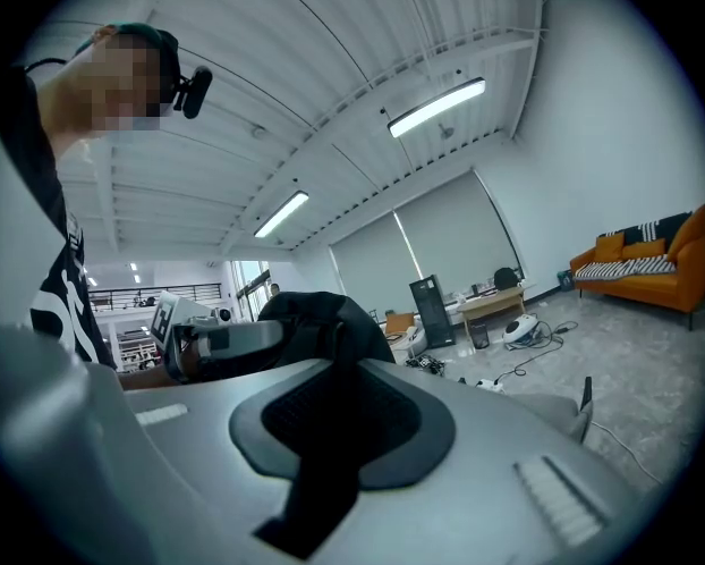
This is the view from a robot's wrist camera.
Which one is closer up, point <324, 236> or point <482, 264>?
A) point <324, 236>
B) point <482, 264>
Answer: B) point <482, 264>
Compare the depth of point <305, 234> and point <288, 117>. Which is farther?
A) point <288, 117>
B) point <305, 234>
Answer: B) point <305, 234>
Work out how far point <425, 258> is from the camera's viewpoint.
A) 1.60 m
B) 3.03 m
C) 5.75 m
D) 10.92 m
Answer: B) 3.03 m
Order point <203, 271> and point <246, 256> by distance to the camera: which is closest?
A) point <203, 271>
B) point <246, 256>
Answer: B) point <246, 256>
